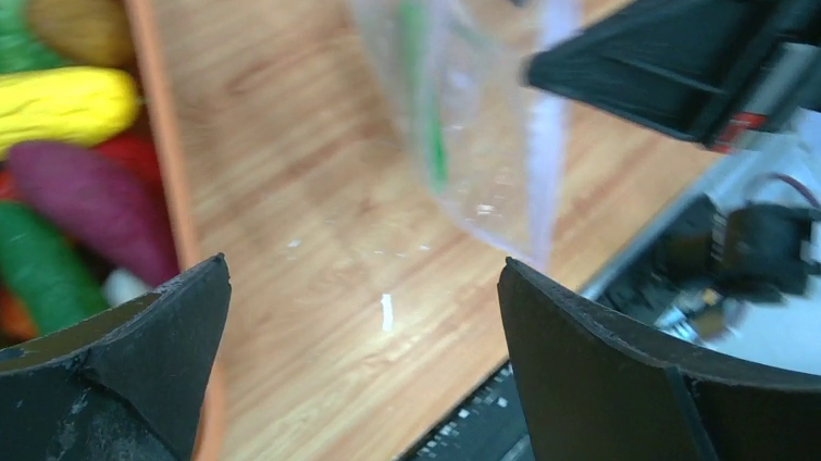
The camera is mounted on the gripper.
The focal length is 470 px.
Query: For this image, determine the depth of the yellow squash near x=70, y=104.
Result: 25.7 cm.
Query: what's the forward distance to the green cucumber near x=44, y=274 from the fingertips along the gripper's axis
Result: 4.4 cm.
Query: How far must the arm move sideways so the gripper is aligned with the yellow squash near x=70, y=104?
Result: Left: 16.4 cm.
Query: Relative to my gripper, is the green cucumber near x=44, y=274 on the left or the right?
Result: Left.
